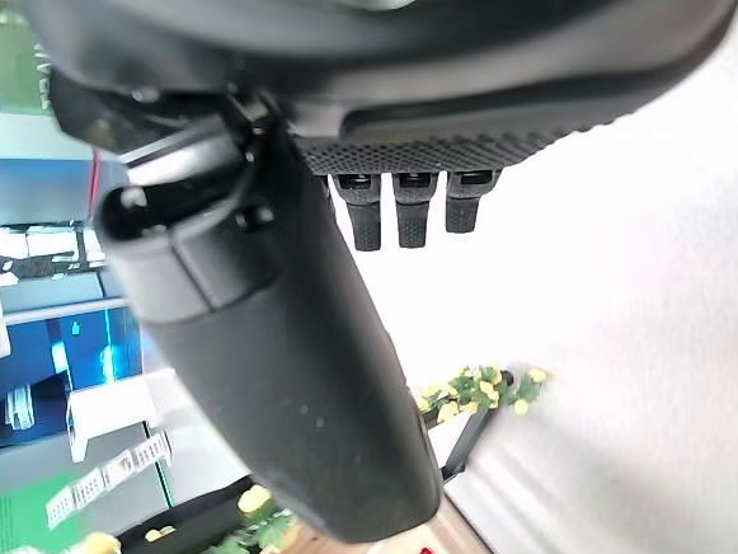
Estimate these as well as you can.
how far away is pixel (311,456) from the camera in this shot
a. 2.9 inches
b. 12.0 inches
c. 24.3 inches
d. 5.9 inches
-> a.
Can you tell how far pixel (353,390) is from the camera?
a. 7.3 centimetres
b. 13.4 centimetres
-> a.
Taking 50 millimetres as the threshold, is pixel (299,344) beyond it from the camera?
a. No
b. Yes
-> b.
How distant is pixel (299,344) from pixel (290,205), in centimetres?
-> 2.3 centimetres
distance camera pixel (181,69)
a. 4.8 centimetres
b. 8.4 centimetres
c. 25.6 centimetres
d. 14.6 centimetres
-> a.
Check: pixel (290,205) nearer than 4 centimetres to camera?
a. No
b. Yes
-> a.
